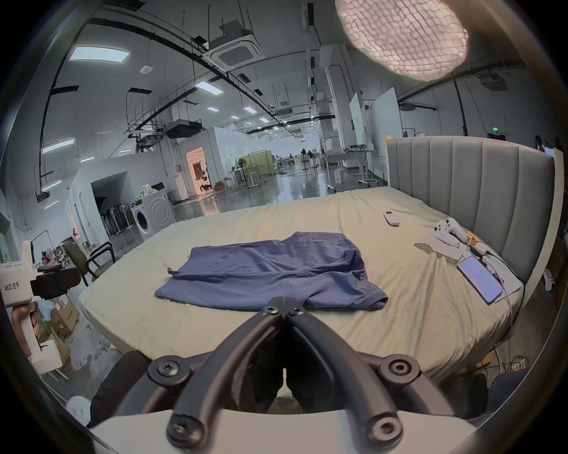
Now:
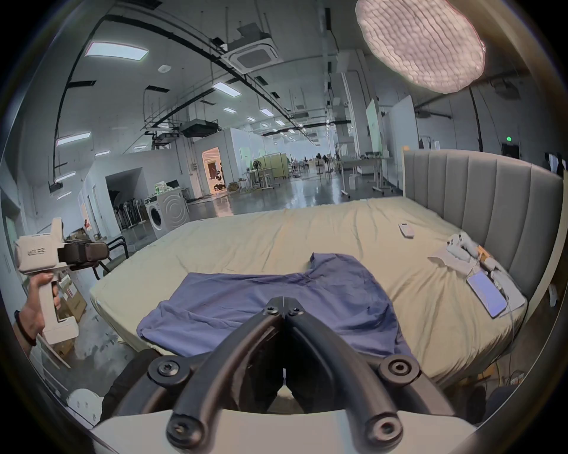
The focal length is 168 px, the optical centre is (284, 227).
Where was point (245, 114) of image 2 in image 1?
[229, 112]
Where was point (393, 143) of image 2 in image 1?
[377, 136]
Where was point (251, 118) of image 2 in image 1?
[234, 116]
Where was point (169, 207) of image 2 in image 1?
[155, 209]
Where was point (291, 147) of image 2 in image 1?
[276, 143]
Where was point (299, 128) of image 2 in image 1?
[283, 124]
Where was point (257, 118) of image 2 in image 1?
[241, 116]
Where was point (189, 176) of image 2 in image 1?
[174, 178]
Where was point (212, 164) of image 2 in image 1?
[197, 164]
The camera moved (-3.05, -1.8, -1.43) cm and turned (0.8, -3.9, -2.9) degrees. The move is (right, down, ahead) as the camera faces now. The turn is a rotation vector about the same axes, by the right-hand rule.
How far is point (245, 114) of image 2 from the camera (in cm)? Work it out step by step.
In image 1: (229, 112)
Lens distortion: too large to triangulate
Estimated depth ≈ 650.2 cm
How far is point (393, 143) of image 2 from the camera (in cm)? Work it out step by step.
In image 1: (377, 136)
Lens distortion: too large to triangulate
Estimated depth ≈ 286.9 cm
